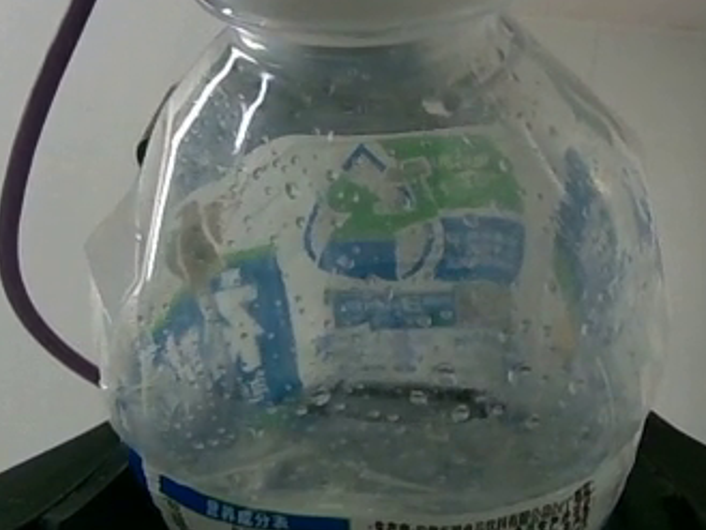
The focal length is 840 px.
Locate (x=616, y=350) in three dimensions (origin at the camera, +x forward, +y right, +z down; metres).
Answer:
(0.089, 0.029, 0.009)

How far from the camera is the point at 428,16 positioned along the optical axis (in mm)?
74

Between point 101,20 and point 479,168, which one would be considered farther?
point 101,20

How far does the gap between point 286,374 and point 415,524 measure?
21 millimetres

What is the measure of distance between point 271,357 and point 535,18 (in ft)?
2.978

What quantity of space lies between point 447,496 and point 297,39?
0.155 feet

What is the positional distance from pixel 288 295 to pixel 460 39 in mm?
29

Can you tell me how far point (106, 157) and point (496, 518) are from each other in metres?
0.761

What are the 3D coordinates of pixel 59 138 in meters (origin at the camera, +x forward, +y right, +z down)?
(0.804, -0.270, -0.117)

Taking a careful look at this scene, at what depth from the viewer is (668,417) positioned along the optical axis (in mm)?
768

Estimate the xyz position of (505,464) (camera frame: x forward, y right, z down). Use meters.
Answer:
(0.085, 0.016, 0.020)

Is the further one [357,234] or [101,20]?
[101,20]

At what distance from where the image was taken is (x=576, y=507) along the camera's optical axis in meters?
0.089

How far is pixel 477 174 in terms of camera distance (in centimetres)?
8.1

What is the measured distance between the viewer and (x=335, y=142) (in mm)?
80

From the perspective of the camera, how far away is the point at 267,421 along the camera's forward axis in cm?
8.5

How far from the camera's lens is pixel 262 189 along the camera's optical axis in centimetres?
8.2

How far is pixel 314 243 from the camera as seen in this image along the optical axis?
3.16 inches

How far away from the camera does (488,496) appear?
0.085 m
